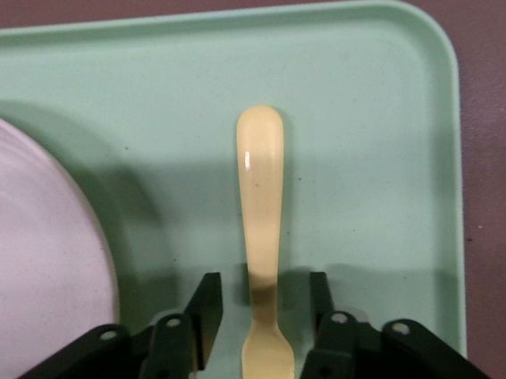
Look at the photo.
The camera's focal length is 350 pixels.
Query: Could you tell me the side and height adjustment to line the gripper up with the tray at column 136, row 102, in inches?
Result: left: 2.5 and up: 3.5
Query: Does the hand have to go higher or lower in its camera image to point at the spoon at column 266, row 351?
Result: down
Query: For alignment with the plate at column 58, row 293, is a left correction of the hand required?
Result: yes
Query: Tool frame: the plate at column 58, row 293's up/down offset from the tool axis, in inches?
Result: down: 0.2
